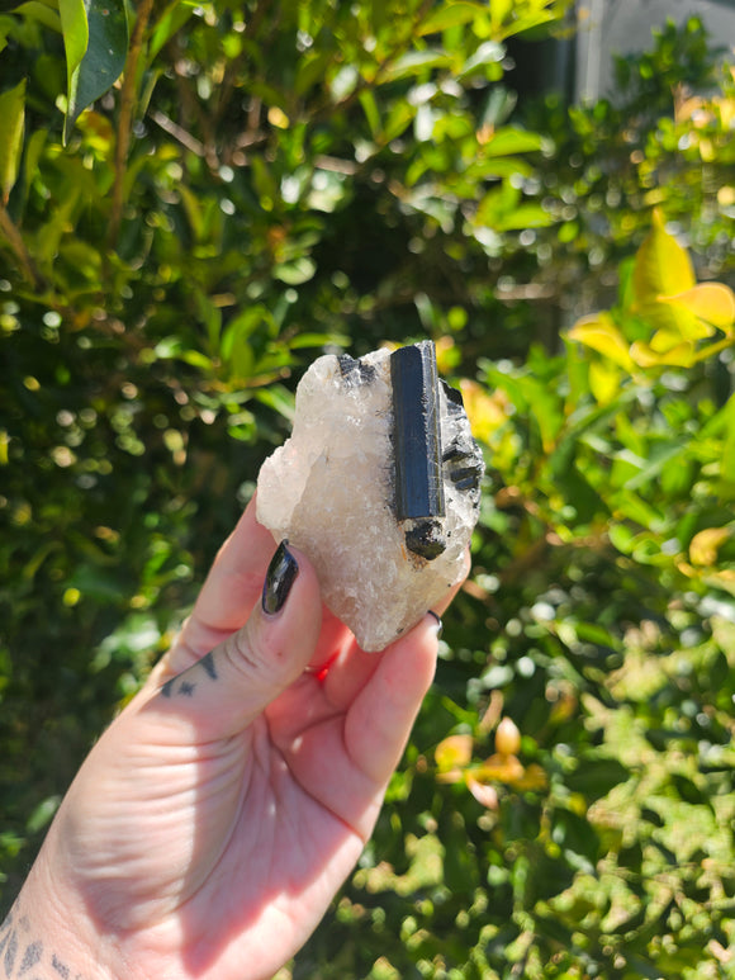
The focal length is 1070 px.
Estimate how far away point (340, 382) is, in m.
0.272
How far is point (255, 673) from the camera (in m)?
0.271
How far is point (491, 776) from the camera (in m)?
0.351
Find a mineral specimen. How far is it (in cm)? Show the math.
Location: (377, 486)
Edge pixels: (374, 351), (379, 648)
Size in pixels = √((379 − 374)² + (648 − 351)²) = 297 px
Real size ≈ 7.6 cm
Depth = focal length × real size / size in pixels = 1070 × 7.6 / 297 = 27.4 cm
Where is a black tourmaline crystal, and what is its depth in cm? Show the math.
Location: (418, 449)
Edge pixels: (411, 345), (426, 558)
Size in pixels = √((426 − 411)² + (558 − 345)²) = 214 px
Real size ≈ 5.2 cm
Depth = focal length × real size / size in pixels = 1070 × 5.2 / 214 = 26.0 cm
